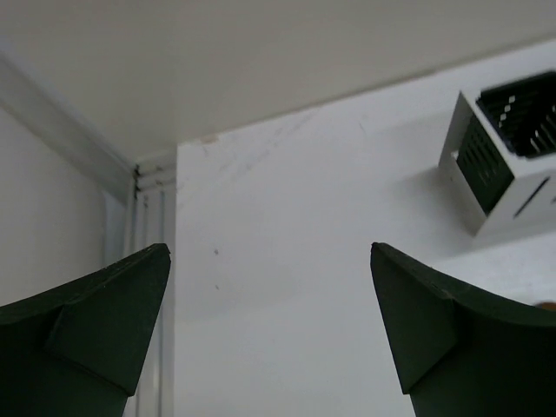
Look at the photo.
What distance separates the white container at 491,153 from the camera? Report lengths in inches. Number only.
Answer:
12.6
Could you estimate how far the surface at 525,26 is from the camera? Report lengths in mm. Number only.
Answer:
473
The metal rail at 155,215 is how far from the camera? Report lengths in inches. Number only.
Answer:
20.6
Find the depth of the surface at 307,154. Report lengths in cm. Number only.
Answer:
49.6
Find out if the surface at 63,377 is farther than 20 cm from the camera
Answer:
no
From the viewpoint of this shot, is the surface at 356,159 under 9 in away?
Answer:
no
